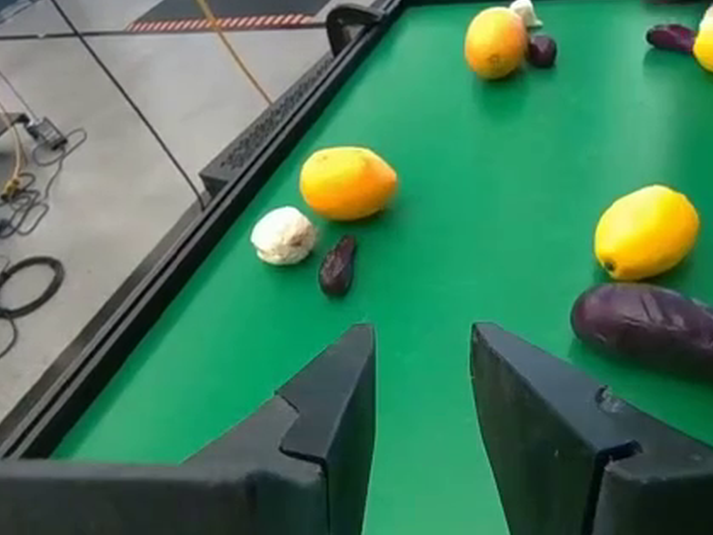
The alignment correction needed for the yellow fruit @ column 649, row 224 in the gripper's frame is 15.1cm to the right and 3.4cm down.
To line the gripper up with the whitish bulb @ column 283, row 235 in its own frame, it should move 7.7cm to the left and 6.6cm down.
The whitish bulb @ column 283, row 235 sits 30.9cm from the gripper's fingertips.
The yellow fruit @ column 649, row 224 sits 26.3cm from the gripper's fingertips.
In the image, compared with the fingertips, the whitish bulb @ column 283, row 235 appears higher.
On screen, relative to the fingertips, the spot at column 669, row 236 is higher.
